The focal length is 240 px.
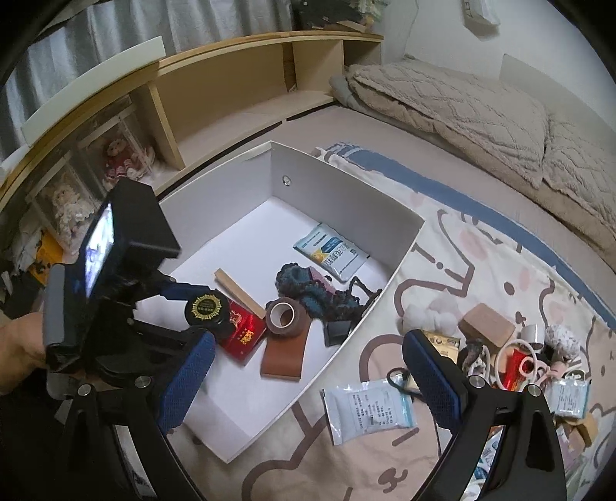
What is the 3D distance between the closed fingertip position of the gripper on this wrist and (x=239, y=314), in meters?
0.150

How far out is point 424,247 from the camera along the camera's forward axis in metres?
0.336

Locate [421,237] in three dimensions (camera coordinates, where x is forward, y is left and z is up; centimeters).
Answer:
(34.7, -18.3, 4.0)

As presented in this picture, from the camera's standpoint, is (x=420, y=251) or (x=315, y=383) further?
(x=420, y=251)

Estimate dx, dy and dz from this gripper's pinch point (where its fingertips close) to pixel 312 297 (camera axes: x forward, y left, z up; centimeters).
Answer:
(14.7, -0.5, -0.5)

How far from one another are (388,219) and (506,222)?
1.234ft

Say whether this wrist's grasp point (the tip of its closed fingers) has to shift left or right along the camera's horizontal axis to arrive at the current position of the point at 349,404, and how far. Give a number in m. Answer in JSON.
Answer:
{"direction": "right", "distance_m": 0.043}

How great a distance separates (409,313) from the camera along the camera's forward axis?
27.0 centimetres

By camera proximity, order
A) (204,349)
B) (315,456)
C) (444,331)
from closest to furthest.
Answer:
(204,349) → (315,456) → (444,331)

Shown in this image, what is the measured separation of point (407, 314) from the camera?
270 mm

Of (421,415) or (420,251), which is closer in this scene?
(421,415)

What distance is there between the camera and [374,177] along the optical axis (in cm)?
41.5

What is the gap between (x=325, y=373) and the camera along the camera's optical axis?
23.8 centimetres

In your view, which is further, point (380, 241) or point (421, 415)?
point (380, 241)

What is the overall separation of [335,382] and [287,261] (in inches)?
6.74

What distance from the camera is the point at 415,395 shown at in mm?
215

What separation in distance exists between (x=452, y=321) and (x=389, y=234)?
5.66 inches

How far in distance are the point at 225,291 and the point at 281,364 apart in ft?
0.399

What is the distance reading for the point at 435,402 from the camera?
0.234 ft

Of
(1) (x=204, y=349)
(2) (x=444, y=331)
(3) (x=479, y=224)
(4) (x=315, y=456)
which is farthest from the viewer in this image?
(3) (x=479, y=224)

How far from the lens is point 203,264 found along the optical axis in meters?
0.320

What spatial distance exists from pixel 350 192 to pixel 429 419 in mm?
298

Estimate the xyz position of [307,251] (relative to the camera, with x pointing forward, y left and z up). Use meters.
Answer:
(0.329, 0.001, 0.015)

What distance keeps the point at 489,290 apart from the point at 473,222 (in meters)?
0.156

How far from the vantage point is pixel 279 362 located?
0.238m

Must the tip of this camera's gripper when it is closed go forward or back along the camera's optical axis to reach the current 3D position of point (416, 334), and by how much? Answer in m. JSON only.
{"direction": "back", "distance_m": 0.034}

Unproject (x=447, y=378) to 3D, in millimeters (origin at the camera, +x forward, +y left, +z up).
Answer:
(69, -53, -44)
